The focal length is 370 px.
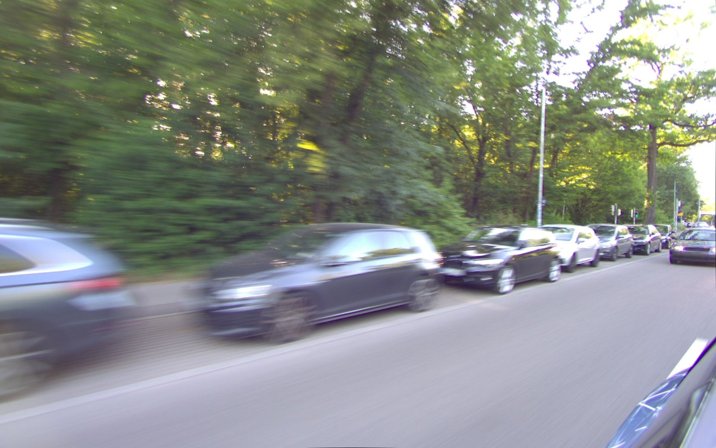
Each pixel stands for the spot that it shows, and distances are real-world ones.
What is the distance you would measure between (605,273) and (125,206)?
12.9m

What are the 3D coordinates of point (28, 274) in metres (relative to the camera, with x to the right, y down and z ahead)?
(-2.79, 0.45, 3.18)

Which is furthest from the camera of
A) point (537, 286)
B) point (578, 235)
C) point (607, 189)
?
point (607, 189)

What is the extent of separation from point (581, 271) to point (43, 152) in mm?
15913

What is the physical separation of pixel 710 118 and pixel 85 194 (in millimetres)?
37532

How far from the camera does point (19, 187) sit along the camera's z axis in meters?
18.1

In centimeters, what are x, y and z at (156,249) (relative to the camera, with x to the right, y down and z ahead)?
(-426, 61, 800)

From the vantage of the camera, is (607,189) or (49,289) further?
(607,189)

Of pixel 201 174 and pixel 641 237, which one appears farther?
pixel 641 237

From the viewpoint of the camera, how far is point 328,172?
10.9 m

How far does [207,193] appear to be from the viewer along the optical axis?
28.9 feet

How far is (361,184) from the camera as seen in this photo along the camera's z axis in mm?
11375

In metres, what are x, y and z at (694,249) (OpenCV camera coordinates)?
(12.75, 1.08, 13.84)

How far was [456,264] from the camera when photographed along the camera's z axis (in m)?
8.07

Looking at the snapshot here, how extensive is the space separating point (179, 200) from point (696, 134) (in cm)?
3842

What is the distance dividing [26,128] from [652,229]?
26.3 meters

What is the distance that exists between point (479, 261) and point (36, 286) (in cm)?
708

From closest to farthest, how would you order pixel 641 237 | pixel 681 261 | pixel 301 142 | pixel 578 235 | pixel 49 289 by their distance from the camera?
pixel 49 289 → pixel 301 142 → pixel 578 235 → pixel 681 261 → pixel 641 237

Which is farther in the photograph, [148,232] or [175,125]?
[175,125]

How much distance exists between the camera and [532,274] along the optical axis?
935cm

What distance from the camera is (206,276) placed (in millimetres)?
4877

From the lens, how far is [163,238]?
26.8 feet

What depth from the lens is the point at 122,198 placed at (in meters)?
8.19
